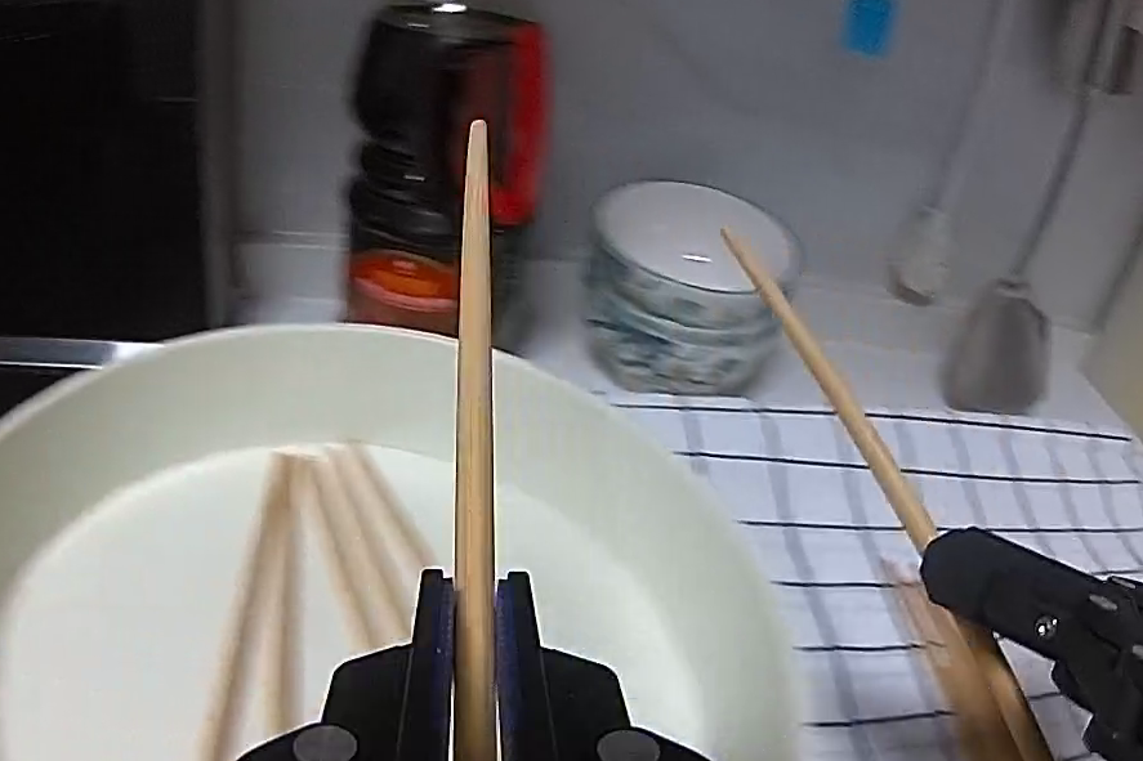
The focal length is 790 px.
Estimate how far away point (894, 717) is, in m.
0.291
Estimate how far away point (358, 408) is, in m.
0.343
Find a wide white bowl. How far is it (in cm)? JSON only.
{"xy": [47, 613], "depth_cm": 25.8}
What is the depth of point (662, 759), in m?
0.079
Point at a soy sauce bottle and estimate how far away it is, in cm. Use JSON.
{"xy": [455, 49], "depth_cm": 32.7}
